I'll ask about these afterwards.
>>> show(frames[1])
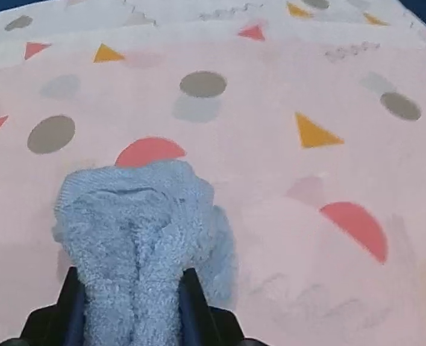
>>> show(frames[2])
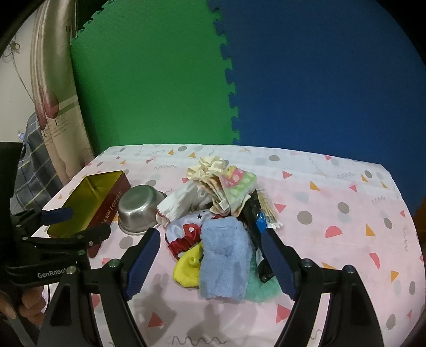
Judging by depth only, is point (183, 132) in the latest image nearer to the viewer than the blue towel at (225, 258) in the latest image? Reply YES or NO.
NO.
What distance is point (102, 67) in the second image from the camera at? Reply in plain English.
Point (102, 67) in the second image sits about 44.8 centimeters away.
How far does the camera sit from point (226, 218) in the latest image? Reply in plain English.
Looks like 22.1 centimeters.
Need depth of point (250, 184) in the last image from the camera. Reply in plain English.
It's 29.6 centimeters away.
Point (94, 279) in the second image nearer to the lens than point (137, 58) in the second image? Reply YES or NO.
YES.
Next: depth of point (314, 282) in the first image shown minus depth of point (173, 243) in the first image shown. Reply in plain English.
Roughly 3.5 centimeters farther from the camera.
